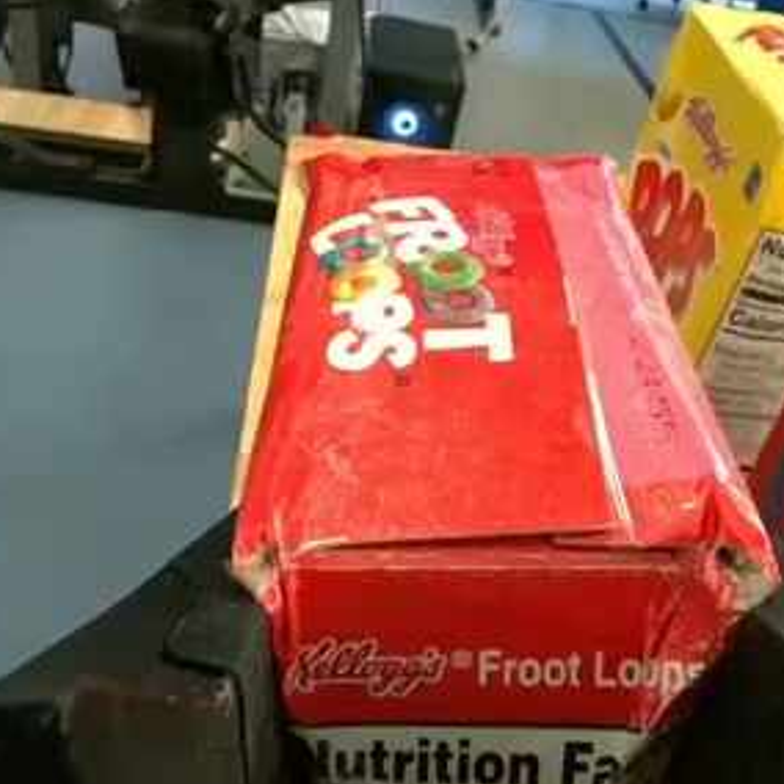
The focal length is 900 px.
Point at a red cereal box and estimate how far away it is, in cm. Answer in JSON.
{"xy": [506, 559], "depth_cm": 6.9}
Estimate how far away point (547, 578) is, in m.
0.069
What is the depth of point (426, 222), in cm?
10.4
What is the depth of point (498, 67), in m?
3.761
